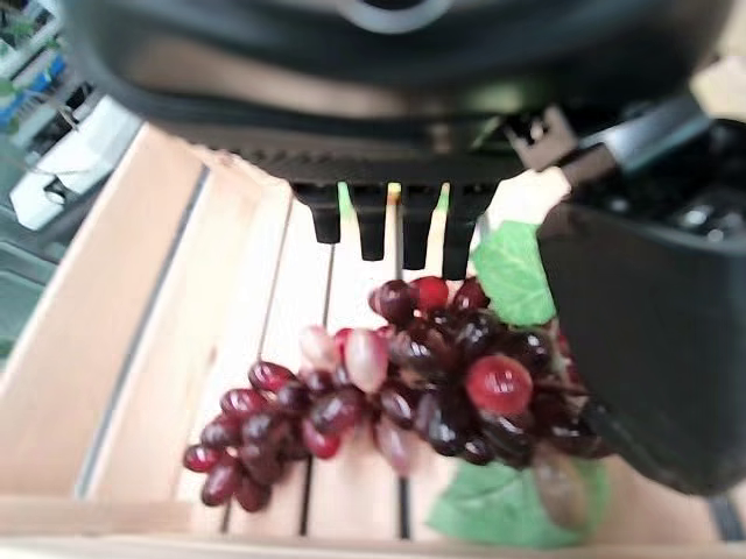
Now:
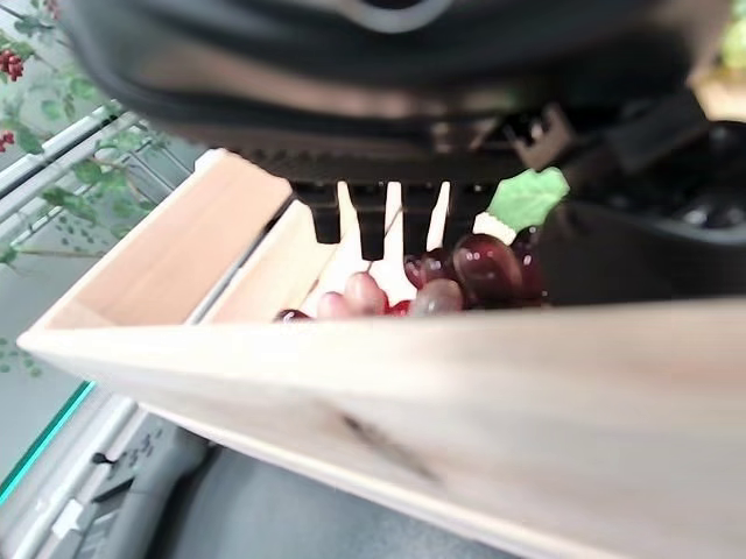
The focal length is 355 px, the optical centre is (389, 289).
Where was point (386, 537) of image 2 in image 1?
out of view
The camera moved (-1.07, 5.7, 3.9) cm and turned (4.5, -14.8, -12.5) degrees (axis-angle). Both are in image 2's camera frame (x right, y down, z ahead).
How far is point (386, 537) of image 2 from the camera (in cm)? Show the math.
In image 1: out of view, so can't triangulate
Depth: about 13.6 cm
